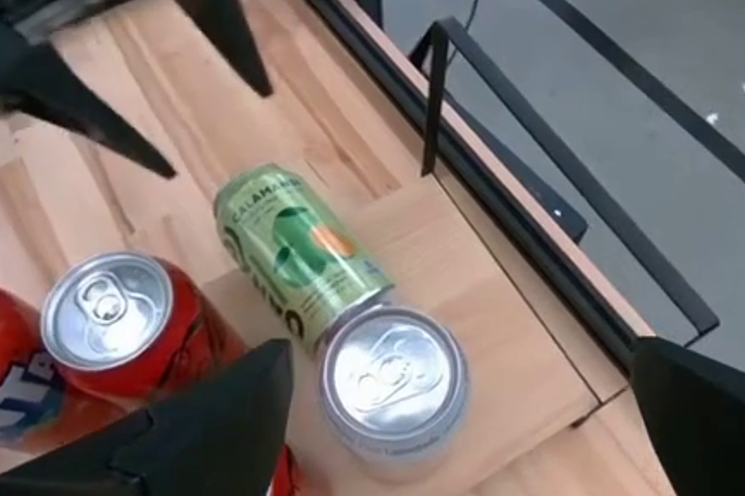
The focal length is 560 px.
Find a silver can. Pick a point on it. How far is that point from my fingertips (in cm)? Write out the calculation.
Where the fingertips would meet: at (470, 357), depth ≈ 10.9 cm
Silver can: at (393, 393), depth ≈ 22.4 cm
Forward = object depth - fingertip depth = 22.4 - 10.9 = 11.5 cm
Right of the fingertips ≈ -2.0 cm
Down from the fingertips ≈ 3.4 cm
Straight-line distance = √(forward² + right² + down²) = √(11.5² + (-2.0)² + 3.4²) = 12.2 cm
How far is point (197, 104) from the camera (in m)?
0.501
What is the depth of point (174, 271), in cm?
24.9
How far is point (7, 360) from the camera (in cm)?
23.9
